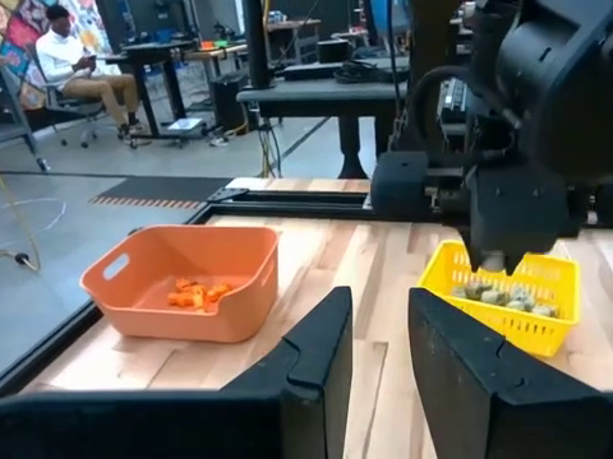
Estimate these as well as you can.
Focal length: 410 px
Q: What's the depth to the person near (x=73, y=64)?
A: Roughly 406.8 cm.
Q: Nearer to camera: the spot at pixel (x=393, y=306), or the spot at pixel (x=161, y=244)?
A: It's the spot at pixel (x=393, y=306).
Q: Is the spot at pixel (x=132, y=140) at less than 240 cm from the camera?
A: No
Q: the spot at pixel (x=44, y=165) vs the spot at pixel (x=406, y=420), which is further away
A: Looks like the spot at pixel (x=44, y=165).
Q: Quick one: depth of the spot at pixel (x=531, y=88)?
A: Around 16.3 cm.
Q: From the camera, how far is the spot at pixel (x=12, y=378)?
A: Its depth is about 43.7 cm.
